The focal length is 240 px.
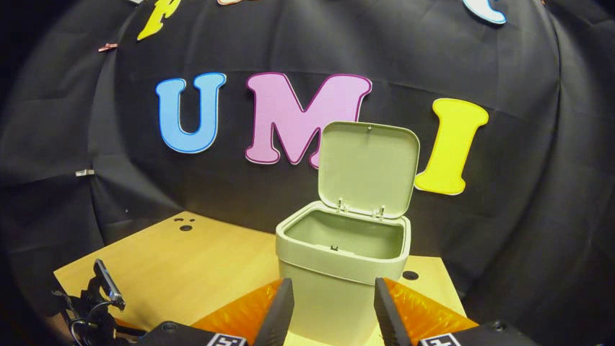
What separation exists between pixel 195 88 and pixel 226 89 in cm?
11.8

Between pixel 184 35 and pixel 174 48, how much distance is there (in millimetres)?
65

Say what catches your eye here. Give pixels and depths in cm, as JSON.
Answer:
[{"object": "bin", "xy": [341, 277], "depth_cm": 28.2}]

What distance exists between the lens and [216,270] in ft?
1.92

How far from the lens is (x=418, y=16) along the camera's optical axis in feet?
1.43

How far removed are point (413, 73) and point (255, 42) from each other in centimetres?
46.5

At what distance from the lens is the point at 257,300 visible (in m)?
0.11

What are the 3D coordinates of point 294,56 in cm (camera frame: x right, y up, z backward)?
(-4.7, 36.8, -57.2)

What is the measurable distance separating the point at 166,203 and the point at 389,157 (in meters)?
0.95

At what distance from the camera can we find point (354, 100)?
1.859 ft

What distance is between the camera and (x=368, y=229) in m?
0.47

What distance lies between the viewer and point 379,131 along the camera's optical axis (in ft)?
1.33

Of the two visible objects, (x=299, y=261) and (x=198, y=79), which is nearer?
(x=299, y=261)

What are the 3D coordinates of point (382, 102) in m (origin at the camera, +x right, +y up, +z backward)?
(0.188, 0.206, -0.548)

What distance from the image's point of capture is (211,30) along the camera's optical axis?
579mm

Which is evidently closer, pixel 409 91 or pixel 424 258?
pixel 409 91

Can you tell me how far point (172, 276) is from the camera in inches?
20.33

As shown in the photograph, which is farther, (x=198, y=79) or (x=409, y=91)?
(x=198, y=79)
